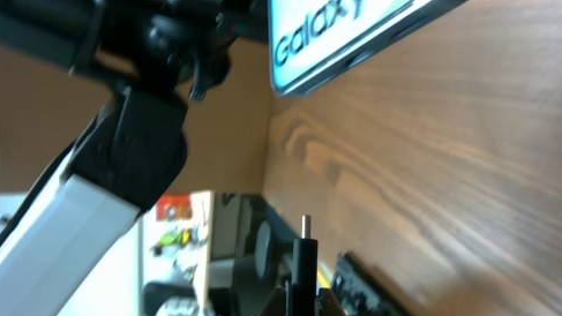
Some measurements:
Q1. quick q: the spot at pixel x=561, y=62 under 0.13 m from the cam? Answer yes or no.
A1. No.

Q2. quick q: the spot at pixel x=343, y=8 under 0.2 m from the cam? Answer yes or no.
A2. Yes.

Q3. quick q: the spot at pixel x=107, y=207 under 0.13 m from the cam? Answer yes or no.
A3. No.

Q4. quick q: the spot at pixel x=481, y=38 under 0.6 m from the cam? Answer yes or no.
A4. Yes.

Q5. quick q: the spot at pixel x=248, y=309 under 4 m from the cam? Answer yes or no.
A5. Yes.

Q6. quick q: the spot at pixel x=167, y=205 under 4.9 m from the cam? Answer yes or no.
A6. Yes.

